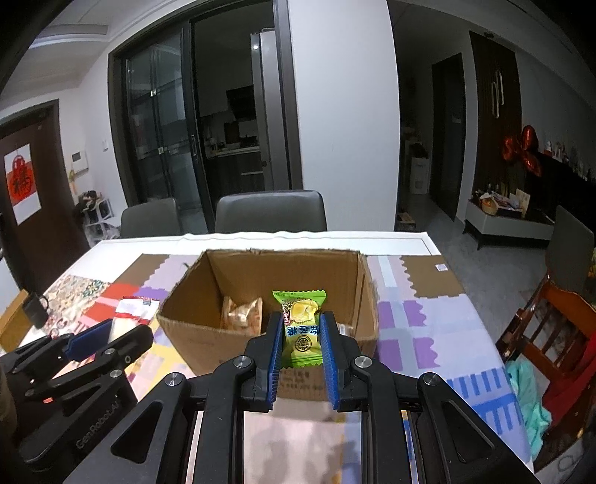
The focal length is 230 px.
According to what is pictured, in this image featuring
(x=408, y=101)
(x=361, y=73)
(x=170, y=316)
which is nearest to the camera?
(x=170, y=316)

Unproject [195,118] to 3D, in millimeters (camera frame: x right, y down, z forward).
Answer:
(-733, -954, 1252)

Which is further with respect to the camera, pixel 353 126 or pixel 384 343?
pixel 353 126

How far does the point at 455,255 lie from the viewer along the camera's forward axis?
68.87 inches

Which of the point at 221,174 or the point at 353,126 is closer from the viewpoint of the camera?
the point at 353,126

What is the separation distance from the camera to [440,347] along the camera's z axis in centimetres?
30.7

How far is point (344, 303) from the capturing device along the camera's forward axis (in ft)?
1.126

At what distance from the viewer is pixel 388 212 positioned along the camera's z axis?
1.387 meters

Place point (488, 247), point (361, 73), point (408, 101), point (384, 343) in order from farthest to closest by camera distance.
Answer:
point (408, 101), point (488, 247), point (361, 73), point (384, 343)

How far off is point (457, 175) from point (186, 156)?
2.807m

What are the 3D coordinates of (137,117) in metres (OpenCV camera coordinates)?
(-1.332, -1.135, 1.252)

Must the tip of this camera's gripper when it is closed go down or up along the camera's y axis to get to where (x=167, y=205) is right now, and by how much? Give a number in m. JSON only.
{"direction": "up", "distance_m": 0.253}

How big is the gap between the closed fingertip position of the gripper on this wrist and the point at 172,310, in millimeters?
193

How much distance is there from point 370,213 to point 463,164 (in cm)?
164.9

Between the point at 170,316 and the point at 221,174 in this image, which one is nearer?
the point at 170,316

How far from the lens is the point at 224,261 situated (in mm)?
330

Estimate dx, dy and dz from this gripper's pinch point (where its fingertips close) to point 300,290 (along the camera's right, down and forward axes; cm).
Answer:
(-0.3, 1.3, 21.0)

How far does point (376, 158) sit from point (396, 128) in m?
0.230

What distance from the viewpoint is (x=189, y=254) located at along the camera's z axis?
2.089 feet

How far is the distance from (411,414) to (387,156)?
1.386 metres

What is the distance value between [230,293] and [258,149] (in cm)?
313.9

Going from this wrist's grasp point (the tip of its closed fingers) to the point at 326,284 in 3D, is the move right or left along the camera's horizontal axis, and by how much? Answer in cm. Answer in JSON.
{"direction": "right", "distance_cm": 3.5}

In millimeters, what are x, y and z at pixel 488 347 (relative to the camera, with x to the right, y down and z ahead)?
(326, 159, 277)

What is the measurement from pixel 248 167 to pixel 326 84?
94.86 inches

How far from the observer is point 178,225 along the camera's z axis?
84.9 centimetres

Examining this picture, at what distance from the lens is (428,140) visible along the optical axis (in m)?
2.727

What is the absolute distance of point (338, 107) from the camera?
1.080 metres
